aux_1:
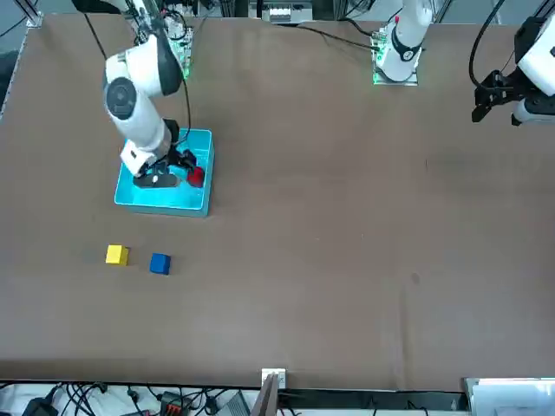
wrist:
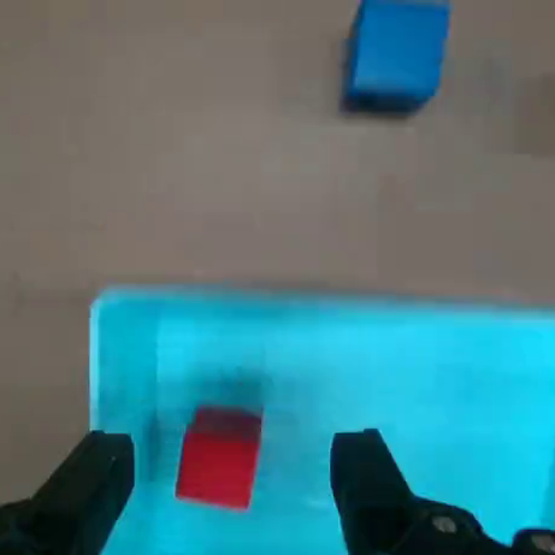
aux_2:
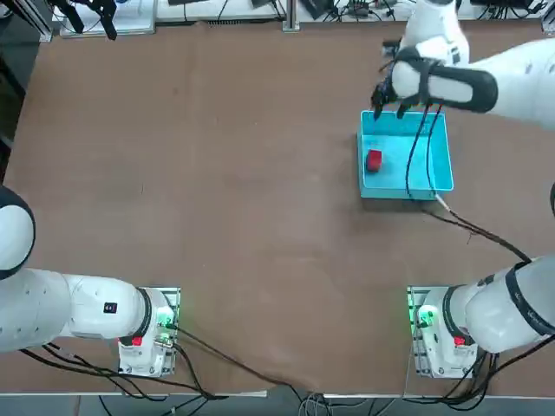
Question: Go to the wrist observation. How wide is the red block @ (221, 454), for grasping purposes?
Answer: About 47 mm.

